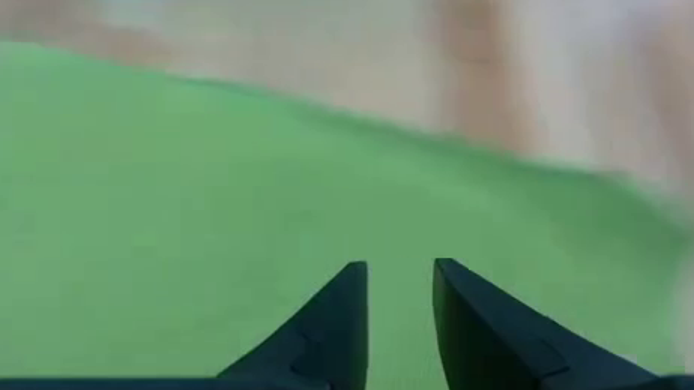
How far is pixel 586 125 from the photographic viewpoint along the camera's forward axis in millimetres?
224

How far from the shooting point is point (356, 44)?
246mm

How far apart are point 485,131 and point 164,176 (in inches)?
5.67

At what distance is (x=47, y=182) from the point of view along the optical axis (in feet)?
0.693

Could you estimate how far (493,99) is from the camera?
0.230 m

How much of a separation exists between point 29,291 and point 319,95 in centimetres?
14.6

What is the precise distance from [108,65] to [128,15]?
0.111 ft

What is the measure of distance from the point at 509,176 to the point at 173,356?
153 millimetres

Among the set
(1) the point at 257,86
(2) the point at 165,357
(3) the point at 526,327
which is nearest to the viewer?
(3) the point at 526,327

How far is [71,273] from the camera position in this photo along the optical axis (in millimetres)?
191

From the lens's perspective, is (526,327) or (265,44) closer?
(526,327)

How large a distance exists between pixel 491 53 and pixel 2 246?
0.237m

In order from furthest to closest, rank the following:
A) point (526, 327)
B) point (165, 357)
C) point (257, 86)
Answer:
point (257, 86) → point (165, 357) → point (526, 327)

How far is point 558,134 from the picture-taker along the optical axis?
22.1 cm

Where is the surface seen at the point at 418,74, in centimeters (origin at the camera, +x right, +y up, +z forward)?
(3.5, 5.9, 23.7)

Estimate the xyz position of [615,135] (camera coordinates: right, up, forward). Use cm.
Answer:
(12.3, 2.7, 22.1)

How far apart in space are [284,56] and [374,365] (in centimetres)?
15.3

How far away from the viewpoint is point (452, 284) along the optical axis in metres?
0.090

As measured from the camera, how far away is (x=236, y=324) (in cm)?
17.9

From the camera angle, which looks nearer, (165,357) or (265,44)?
(165,357)

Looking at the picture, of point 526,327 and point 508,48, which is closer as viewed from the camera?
point 526,327

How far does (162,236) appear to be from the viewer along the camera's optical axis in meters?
0.195

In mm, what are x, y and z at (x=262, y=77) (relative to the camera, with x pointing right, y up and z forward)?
(-41, 57, 236)
